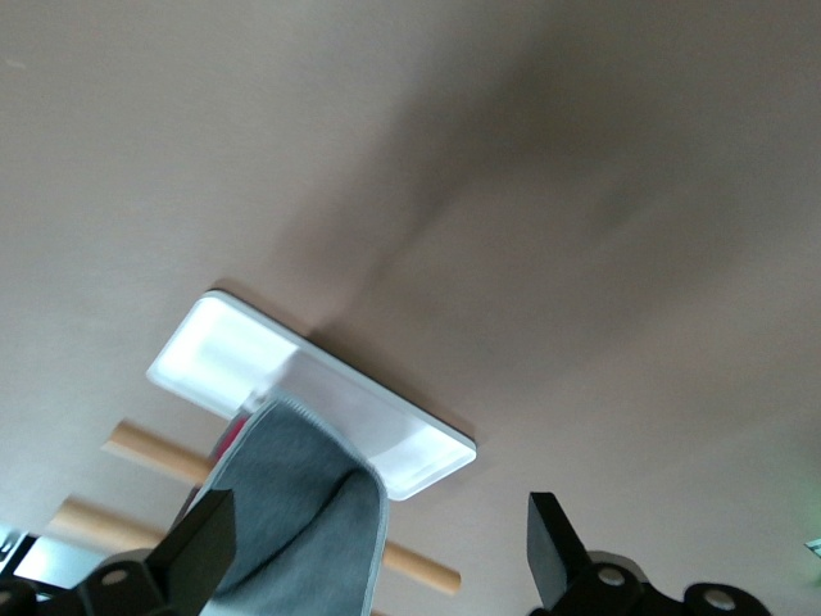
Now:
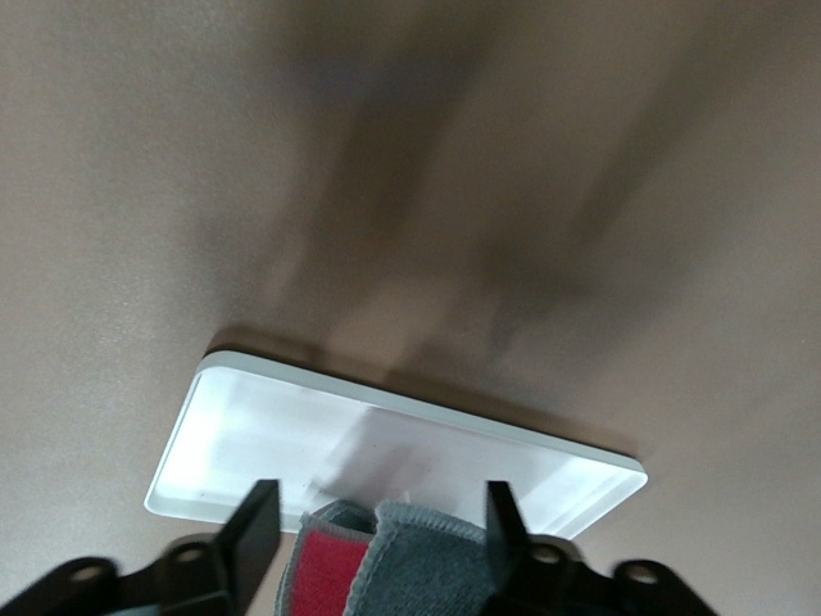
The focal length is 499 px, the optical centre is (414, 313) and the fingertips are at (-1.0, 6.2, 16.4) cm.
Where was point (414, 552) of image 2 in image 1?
[285, 421]
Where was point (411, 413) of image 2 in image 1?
[322, 361]
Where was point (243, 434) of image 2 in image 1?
[218, 346]
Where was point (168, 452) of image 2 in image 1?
[169, 344]
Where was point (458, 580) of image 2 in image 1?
[309, 450]
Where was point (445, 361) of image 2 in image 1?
[348, 333]
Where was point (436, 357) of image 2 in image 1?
[342, 330]
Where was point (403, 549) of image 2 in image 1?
[278, 417]
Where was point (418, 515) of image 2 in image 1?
[291, 401]
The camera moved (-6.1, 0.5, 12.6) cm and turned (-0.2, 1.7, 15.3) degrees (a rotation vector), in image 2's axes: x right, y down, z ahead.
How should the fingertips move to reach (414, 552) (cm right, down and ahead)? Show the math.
In image 1: (285, 421)
Lens distortion: small
With the camera's turn undone = (285, 421) rotated by (0.2, -1.7, -15.3) degrees = (303, 452)
Parallax in x = 303 − 414 = -111 px
Pixels from centre = 303 − 414 = -111 px
Depth = (focal length × move right − pixels from centre × move ahead) / parallax = (499 × (-6.1) − (-111) × 12.6) / (-111) = (-3043.9 − (-1398.6)) / (-111) = -1645.3 / (-111) = 14.8 cm
Right of the camera = (x − centre x) × depth / focal length = (414 − 414) × 14.8 / 499 = 0.0 cm
Down from the camera = (y − centre y) × depth / focal length = (552 − 313) × 14.8 / 499 = 7.1 cm
From the fingertips = (right, down, depth) − fingertips = (0.0, 7.1, 14.8) − (-1.0, 6.2, 16.4) = (1.0, 0.9, -1.6) cm
Is that point where the fingertips would close? yes
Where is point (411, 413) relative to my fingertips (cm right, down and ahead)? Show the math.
In image 1: (322, 361)
Lens distortion: small
With the camera's turn undone = (322, 361) rotated by (0.2, -1.7, -15.3) degrees = (323, 384)
Parallax in x = 323 − 411 = -88 px
Pixels from centre = 323 − 414 = -91 px
Depth = (focal length × move right − pixels from centre × move ahead) / parallax = (499 × (-6.1) − (-91) × 12.6) / (-88) = (-3043.9 − (-1146.6)) / (-88) = -1897.3 / (-88) = 21.6 cm
Right of the camera = (x − centre x) × depth / focal length = (411 − 414) × 21.6 / 499 = -0.1 cm
Down from the camera = (y − centre y) × depth / focal length = (413 − 313) × 21.6 / 499 = 4.3 cm
From the fingertips = (right, down, depth) − fingertips = (-0.1, 4.3, 21.6) − (-1.0, 6.2, 16.4) = (0.9, -1.9, 5.2) cm
Is that point where the fingertips would close? no
